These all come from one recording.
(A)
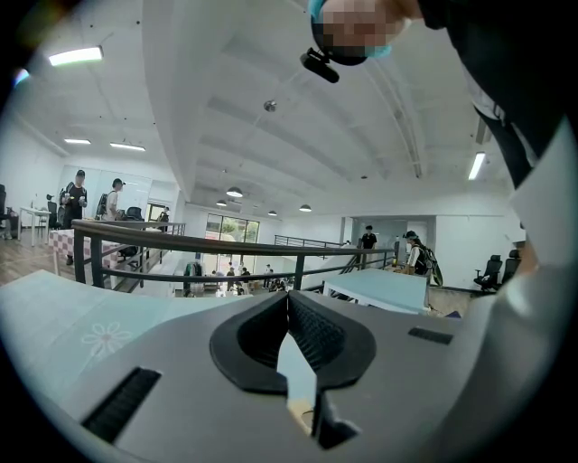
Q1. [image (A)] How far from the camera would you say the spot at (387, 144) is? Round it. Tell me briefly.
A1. Approximately 2.7 m.

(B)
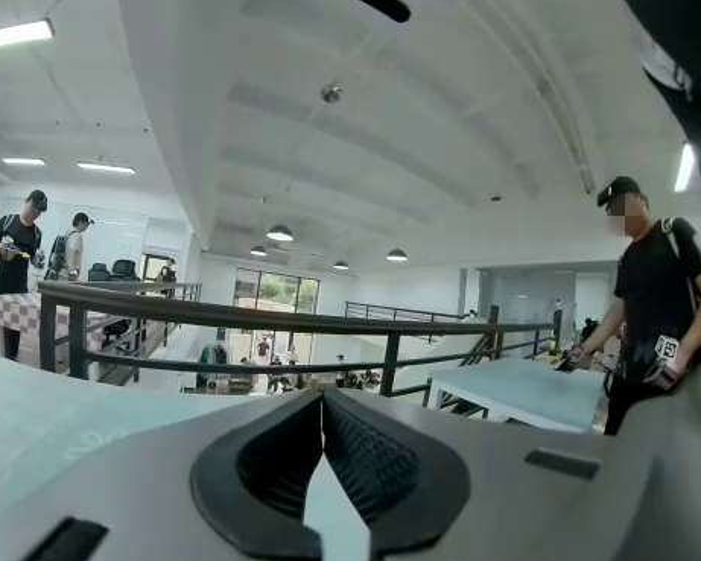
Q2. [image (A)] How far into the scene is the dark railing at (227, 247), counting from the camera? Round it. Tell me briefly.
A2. About 0.8 m from the camera.

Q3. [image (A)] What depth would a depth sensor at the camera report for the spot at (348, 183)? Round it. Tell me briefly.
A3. It's about 5.2 m away.

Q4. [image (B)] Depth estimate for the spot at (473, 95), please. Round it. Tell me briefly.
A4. Approximately 2.2 m.

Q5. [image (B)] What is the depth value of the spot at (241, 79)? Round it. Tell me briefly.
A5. Depth: 2.1 m.

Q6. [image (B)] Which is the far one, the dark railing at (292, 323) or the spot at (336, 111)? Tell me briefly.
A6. Farther: the spot at (336, 111)

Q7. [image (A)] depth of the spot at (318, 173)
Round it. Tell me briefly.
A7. 4.9 m from the camera.

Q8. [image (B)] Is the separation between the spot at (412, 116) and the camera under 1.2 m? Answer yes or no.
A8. no

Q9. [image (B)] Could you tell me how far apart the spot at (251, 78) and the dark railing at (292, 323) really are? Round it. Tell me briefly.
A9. My estimate is 3.1 m.

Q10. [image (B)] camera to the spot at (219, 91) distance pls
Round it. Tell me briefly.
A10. I'd say 2.0 m.

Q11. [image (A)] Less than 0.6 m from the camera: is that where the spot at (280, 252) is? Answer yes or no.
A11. no

